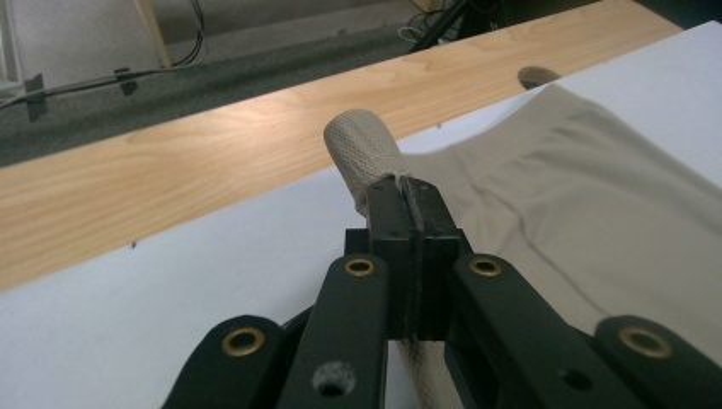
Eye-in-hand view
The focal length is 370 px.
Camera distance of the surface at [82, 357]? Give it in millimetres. 155 mm
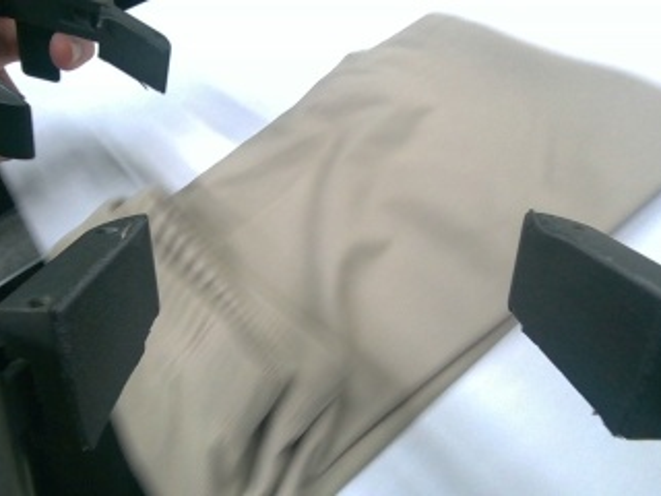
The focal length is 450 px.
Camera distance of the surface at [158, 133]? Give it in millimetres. 295 mm
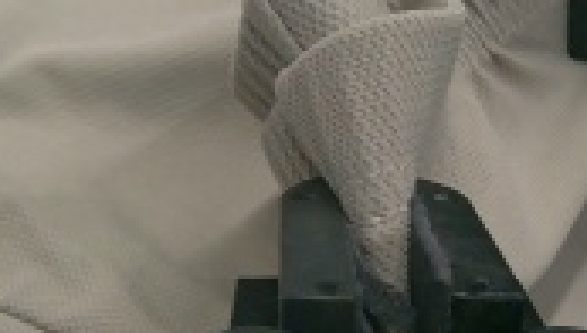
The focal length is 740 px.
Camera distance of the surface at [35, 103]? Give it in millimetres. 193 mm
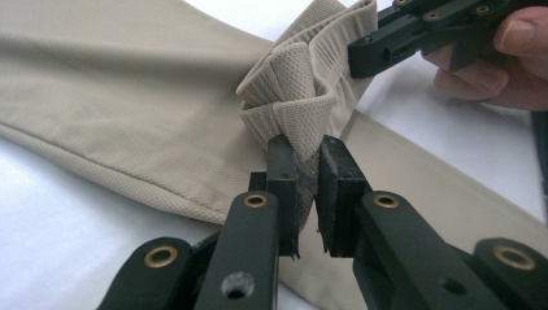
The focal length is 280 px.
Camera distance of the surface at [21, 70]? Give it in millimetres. 175 mm
